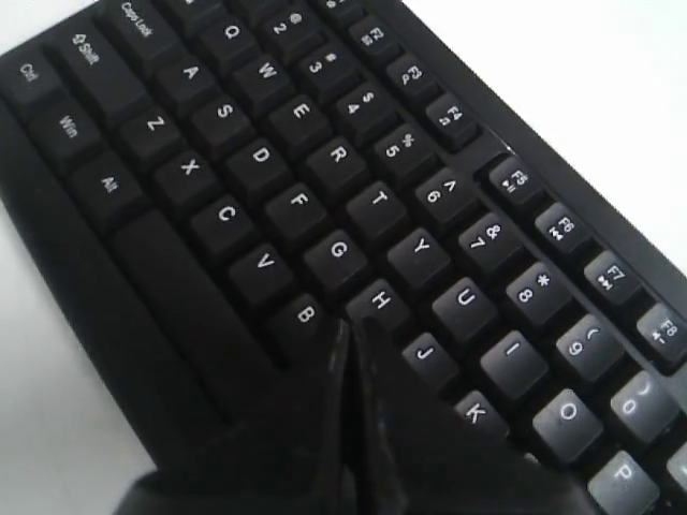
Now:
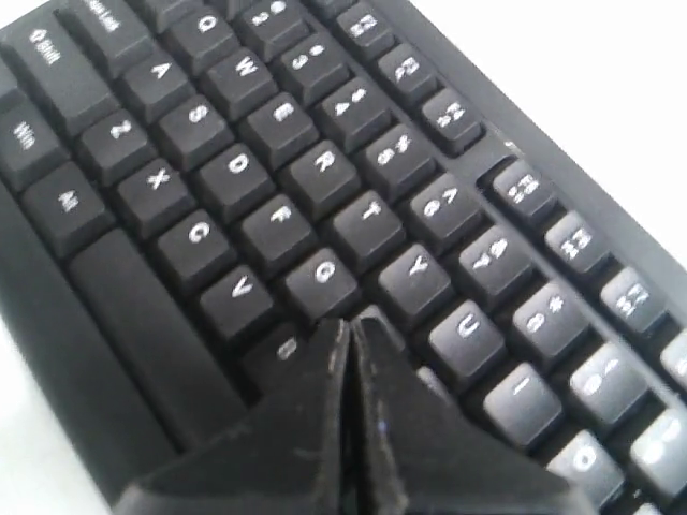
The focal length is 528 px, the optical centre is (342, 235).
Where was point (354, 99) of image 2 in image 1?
[365, 100]
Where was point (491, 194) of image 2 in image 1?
[486, 186]
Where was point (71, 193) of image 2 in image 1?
[111, 178]
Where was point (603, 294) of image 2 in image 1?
[585, 272]
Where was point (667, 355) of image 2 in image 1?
[642, 325]
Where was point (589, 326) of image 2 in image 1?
[573, 300]
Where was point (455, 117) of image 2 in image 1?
[454, 118]
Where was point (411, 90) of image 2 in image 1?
[415, 94]
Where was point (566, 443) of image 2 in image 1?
[552, 398]
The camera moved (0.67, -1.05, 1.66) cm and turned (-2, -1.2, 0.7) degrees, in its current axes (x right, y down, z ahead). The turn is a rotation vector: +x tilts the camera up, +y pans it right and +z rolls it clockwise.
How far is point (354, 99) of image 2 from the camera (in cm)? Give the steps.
Match in image 1: (365, 100)
Lens distortion: small
With the camera's turn undone = (365, 100) rotated by (2, 1.2, -0.7) degrees = (375, 80)
Parallax in x = 375 − 354 = 21 px
Pixels from centre = 375 − 342 = 33 px
Depth = (focal length × move right − pixels from centre × move ahead) ÷ parallax = (528 × 0.67 − 33 × 1.66) ÷ 21 = (353.76 − 54.78) ÷ 21 = 298.98 ÷ 21 = 14.2 cm
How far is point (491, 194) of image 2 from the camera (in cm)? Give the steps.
Match in image 1: (486, 186)
Lens distortion: small
With the camera's turn undone = (486, 186) rotated by (2, 1.2, -0.7) degrees = (498, 165)
Parallax in y = 165 − 194 = -29 px
Pixels from centre = 165 − 235 = -70 px
Depth = (focal length × move down − pixels from centre × move ahead) ÷ parallax = (528 × (-1.05) − (-70) × 1.66) ÷ (-29) = (-554.4 − (-116.2)) ÷ (-29) = -438.2 ÷ (-29) = 15.1 cm
